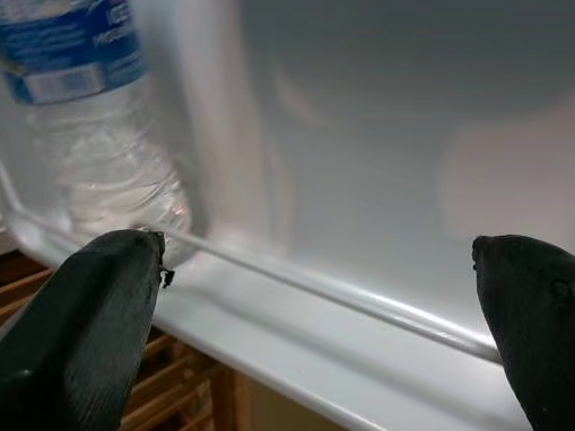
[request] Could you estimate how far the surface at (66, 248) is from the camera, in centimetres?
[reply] 27.3 cm
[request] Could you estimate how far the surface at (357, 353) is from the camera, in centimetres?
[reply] 19.5 cm
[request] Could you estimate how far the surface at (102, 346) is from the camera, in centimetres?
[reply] 7.0 cm
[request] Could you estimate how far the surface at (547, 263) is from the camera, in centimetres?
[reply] 7.8 cm
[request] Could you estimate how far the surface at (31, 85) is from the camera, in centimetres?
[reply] 19.4 cm
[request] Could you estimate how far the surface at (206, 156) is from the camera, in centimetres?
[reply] 25.0 cm
